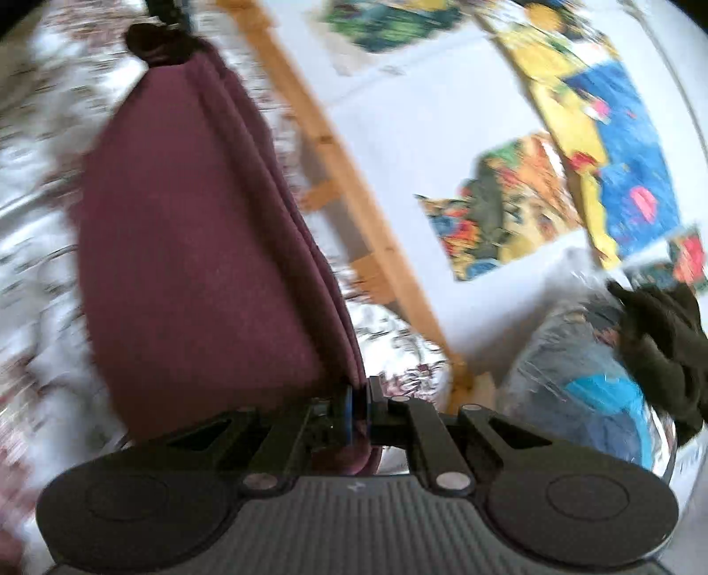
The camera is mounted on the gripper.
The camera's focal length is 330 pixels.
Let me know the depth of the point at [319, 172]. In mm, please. 692 millimeters
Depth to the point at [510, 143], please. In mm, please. 647 millimeters
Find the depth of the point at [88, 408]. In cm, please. 19.0 centimeters
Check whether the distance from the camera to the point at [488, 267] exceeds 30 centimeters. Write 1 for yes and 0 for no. 1
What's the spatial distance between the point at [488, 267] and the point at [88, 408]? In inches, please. 31.4 inches
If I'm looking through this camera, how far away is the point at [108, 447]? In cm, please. 19.0 centimeters
